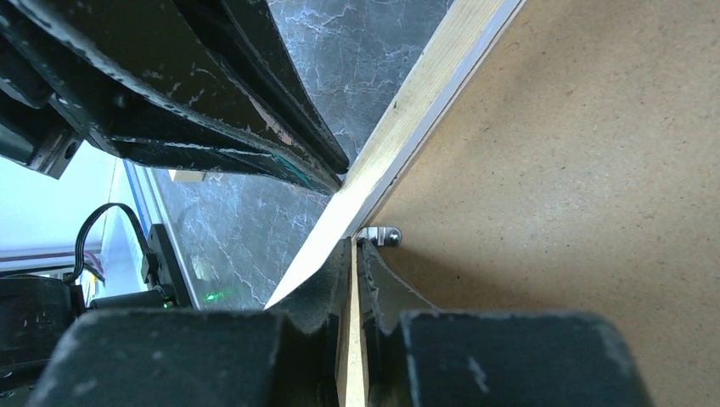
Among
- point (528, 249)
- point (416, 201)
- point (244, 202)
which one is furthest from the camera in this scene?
point (244, 202)

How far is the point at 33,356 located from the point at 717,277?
1.109ft

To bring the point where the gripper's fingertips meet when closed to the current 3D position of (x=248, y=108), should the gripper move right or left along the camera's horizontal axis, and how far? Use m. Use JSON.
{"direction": "left", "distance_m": 0.029}

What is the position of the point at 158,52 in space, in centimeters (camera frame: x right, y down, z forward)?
(-4.0, -3.0, 7.2)

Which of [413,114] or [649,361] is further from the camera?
[413,114]

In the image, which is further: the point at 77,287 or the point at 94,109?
the point at 77,287

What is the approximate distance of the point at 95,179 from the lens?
544mm

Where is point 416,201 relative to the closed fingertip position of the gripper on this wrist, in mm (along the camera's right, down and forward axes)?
(23, -18, -14)

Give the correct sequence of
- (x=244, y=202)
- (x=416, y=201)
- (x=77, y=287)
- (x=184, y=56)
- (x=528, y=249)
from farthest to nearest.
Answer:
1. (x=77, y=287)
2. (x=244, y=202)
3. (x=416, y=201)
4. (x=528, y=249)
5. (x=184, y=56)

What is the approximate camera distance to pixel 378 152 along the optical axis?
136 mm

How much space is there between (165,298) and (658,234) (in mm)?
357

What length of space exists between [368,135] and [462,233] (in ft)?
0.23

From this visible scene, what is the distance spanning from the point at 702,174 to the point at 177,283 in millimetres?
361

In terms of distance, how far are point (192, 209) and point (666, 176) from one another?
0.33m

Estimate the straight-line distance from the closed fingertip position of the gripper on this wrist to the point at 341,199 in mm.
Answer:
20

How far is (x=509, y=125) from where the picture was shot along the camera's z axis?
0.11m

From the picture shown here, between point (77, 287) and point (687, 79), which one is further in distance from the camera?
point (77, 287)

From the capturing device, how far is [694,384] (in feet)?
0.27

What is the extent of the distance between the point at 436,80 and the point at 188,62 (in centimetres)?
7.3

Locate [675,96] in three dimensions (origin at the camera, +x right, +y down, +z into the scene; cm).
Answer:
(7.2, -2.5, 8.3)

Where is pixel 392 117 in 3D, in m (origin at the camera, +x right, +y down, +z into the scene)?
(0.012, -0.031, 0.130)

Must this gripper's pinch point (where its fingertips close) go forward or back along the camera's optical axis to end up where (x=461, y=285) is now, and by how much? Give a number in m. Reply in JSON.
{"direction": "back", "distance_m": 0.027}

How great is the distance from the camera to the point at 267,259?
233mm

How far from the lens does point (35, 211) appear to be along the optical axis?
0.53m

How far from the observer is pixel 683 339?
0.269 feet

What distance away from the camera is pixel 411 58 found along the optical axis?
149mm

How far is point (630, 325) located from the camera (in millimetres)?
89
